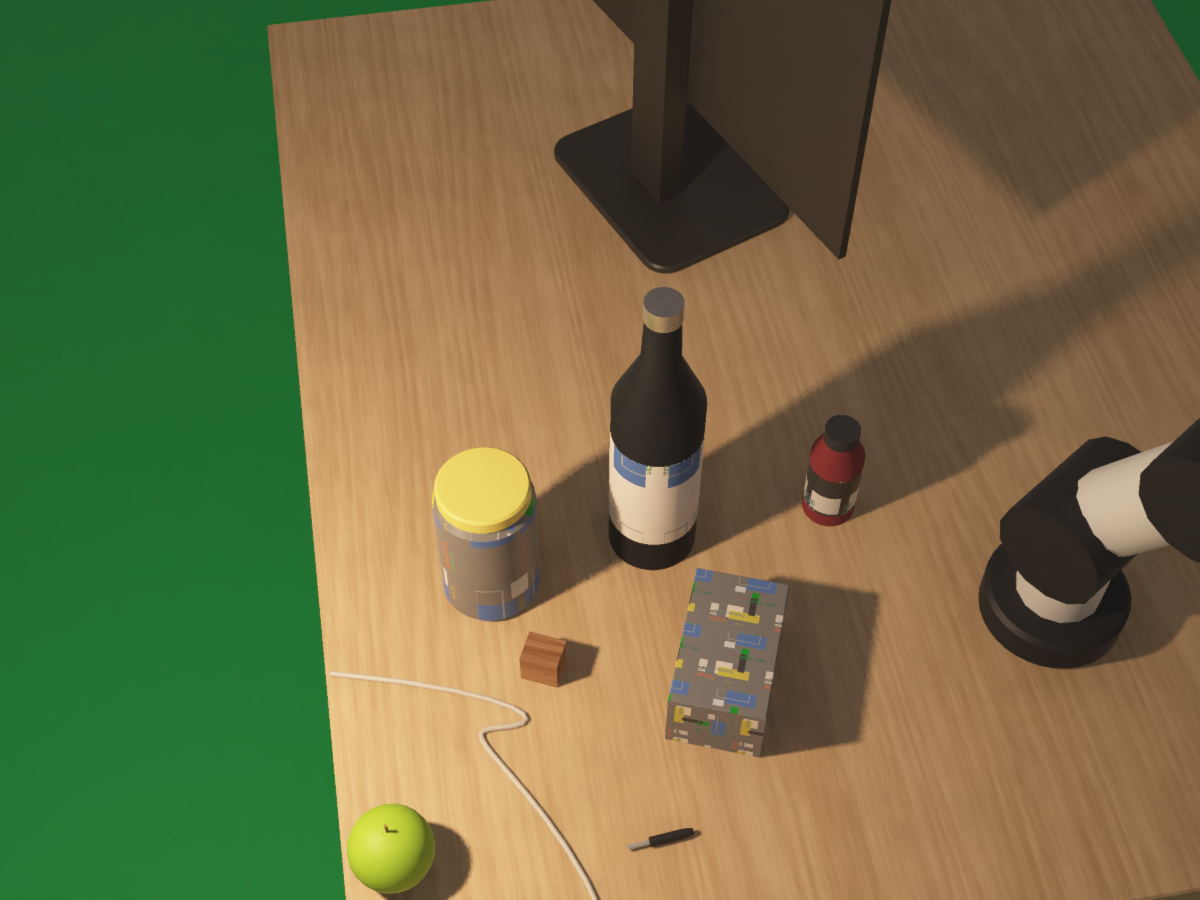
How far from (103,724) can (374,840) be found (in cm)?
123.6

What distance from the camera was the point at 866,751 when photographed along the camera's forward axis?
1315 millimetres

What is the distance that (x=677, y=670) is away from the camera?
128.4 centimetres

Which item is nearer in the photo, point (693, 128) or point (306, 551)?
point (693, 128)

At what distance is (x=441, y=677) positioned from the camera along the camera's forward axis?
4.442ft

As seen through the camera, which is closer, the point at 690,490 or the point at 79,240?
the point at 690,490

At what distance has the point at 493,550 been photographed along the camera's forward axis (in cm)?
129.6

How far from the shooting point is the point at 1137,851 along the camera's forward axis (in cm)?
126.6

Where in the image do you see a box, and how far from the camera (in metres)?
(726, 662), 1.289 metres

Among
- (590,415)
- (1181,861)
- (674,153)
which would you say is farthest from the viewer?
(674,153)

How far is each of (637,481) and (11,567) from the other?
147.9cm

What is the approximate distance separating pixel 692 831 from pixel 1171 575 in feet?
1.584

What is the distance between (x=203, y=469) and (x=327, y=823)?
2.114ft

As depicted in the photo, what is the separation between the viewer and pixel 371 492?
4.808 ft

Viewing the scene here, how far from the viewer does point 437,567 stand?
1.418 meters

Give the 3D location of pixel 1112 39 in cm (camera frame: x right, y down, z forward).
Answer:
(57.3, -45.9, 184.3)

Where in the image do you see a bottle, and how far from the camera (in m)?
(834,472), 1.384 m

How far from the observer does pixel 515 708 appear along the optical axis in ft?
4.371

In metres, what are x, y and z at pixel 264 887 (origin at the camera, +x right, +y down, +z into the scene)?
(-0.442, 0.577, 2.174)
